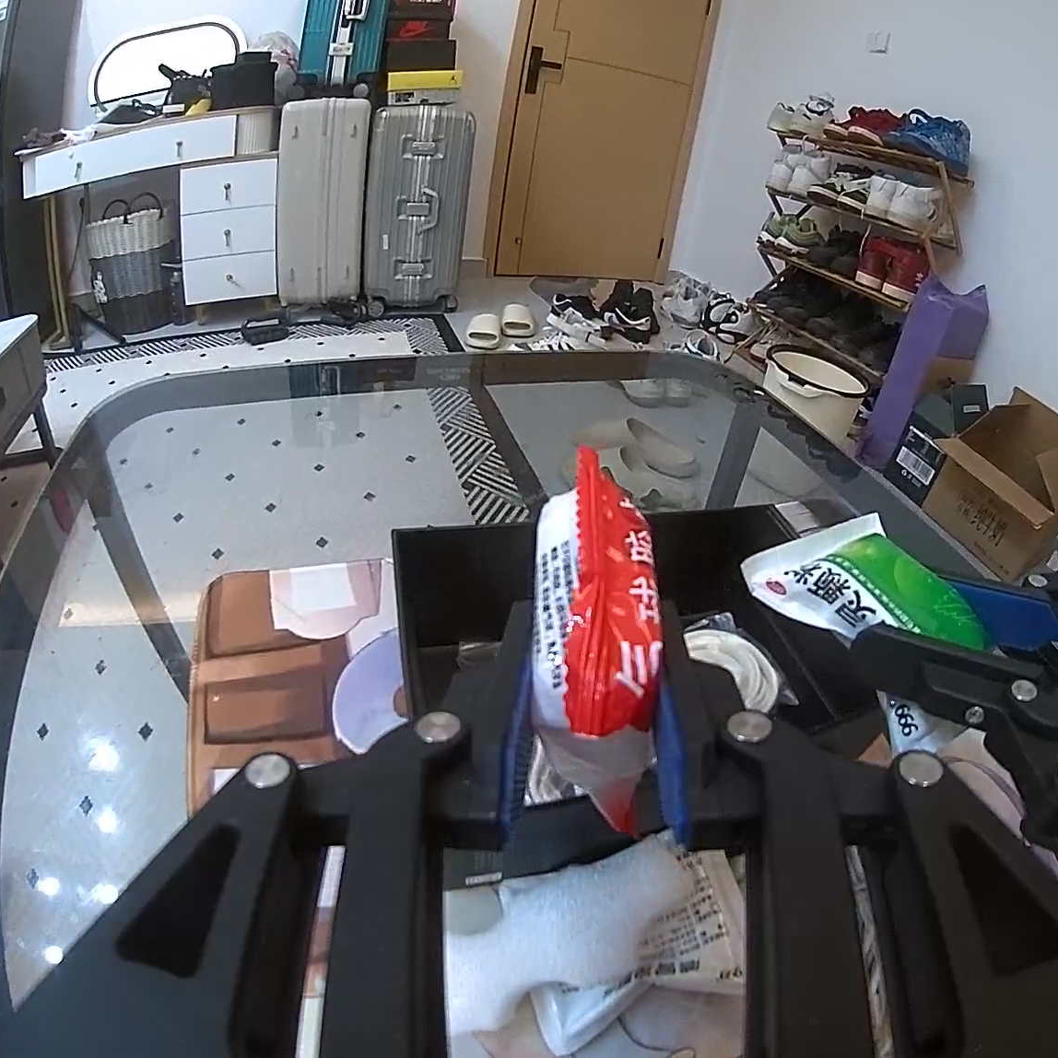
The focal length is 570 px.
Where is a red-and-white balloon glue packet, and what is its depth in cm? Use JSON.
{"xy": [596, 598], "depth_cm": 9.8}
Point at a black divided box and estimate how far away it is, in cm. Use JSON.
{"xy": [463, 577], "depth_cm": 22.0}
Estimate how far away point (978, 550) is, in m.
1.164
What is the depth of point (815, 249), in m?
1.622
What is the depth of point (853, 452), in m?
1.482
